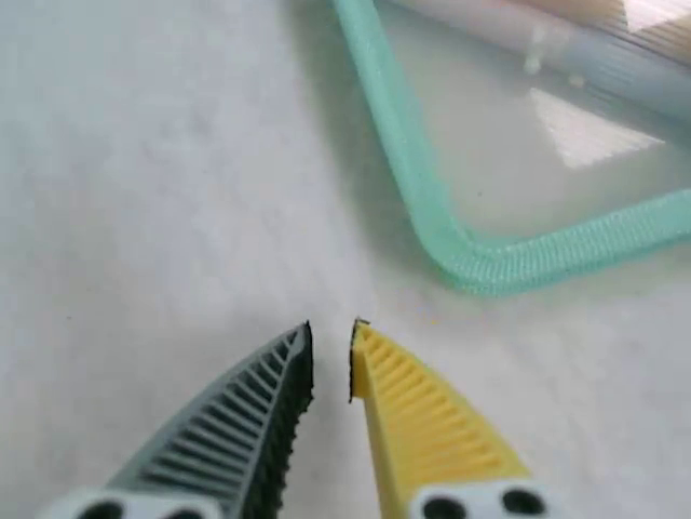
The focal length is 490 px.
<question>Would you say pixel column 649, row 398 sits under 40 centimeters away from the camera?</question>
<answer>Yes.</answer>
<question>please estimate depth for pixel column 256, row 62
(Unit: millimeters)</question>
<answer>202 millimeters.</answer>
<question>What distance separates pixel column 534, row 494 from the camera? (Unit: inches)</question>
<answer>3.0 inches.</answer>
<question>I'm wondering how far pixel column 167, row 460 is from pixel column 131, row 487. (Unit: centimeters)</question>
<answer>0.7 centimeters.</answer>
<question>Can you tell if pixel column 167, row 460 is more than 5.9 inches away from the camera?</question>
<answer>No.</answer>
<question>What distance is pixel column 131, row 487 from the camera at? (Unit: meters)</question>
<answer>0.080 meters.</answer>
